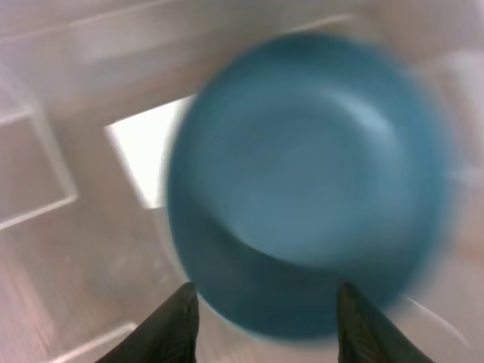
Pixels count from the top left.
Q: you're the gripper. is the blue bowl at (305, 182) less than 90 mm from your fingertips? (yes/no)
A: No.
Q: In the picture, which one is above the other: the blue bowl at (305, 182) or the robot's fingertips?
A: The blue bowl at (305, 182).
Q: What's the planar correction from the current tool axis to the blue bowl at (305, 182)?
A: 35 mm right / 40 mm down.
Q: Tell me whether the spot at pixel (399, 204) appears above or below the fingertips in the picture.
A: Above.
